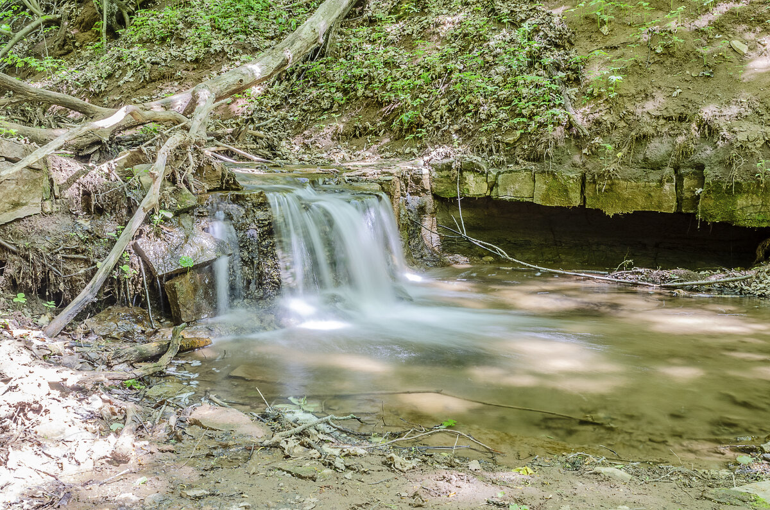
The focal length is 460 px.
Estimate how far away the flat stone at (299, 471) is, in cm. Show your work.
Endpoints: (275, 467), (317, 474)
Physical span ≈ 22.4 cm
Span in pixels = sqrt((317 - 275)^2 + (474 - 467)^2) = 43 px
Depth = focal length * physical span / span in pixels = 460 * 22.4 / 43 = 239.6 cm
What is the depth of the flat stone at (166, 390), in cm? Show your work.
Endpoints: (145, 393), (193, 391)
Physical span ≈ 36.3 cm
Span in pixels = sqrt((193 - 145)^2 + (393 - 391)^2) = 48 px
Depth = focal length * physical span / span in pixels = 460 * 36.3 / 48 = 347.9 cm
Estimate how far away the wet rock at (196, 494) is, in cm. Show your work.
Endpoints: (179, 493), (209, 493)
Physical span ≈ 13.9 cm
Span in pixels = 209 - 179 = 30 px
Depth = focal length * physical span / span in pixels = 460 * 13.9 / 30 = 213.1 cm
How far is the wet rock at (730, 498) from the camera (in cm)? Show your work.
Endpoints: (704, 492), (751, 500)
Physical span ≈ 23.2 cm
Span in pixels = sqrt((751 - 704)^2 + (500 - 492)^2) = 48 px
Depth = focal length * physical span / span in pixels = 460 * 23.2 / 48 = 222.3 cm
